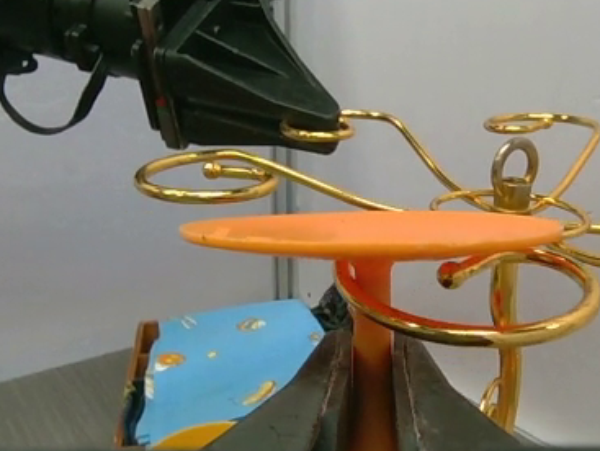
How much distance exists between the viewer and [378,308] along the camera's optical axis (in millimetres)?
119

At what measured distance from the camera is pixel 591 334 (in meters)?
0.56

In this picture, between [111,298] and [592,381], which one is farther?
[111,298]

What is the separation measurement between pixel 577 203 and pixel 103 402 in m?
0.53

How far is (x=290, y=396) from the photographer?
0.10 metres

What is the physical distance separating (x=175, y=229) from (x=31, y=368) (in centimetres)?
24.3

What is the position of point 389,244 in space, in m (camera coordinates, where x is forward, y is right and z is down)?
(0.104, 0.015, 0.003)

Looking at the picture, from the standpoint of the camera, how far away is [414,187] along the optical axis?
0.74 metres

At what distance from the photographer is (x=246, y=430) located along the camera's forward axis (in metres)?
0.09

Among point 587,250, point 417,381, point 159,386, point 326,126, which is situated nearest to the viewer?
point 417,381

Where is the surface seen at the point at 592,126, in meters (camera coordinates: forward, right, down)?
(0.536, 0.253, -0.086)

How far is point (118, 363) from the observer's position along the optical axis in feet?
2.58

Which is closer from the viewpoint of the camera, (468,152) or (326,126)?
(326,126)

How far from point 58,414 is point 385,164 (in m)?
0.45

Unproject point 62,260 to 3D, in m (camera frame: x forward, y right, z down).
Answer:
(0.816, -0.284, 0.044)

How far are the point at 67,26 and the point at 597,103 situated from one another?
0.42 metres

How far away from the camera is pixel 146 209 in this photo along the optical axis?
859 mm

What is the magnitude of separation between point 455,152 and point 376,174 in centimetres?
13.5

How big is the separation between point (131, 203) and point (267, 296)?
0.842 feet

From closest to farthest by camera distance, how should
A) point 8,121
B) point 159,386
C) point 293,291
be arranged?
point 159,386, point 8,121, point 293,291

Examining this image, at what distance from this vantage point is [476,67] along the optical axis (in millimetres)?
638

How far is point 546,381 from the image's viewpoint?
0.61m

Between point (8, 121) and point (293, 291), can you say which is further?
point (293, 291)
